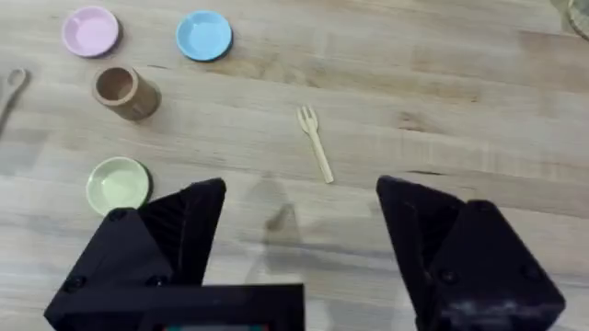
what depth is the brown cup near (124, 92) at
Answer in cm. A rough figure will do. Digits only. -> 45
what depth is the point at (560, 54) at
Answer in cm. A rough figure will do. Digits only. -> 51
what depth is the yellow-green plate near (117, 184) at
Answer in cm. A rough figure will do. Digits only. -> 44
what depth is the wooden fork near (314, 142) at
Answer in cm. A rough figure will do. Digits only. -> 46
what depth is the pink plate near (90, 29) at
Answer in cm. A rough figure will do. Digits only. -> 49
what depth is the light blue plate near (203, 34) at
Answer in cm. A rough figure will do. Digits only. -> 49
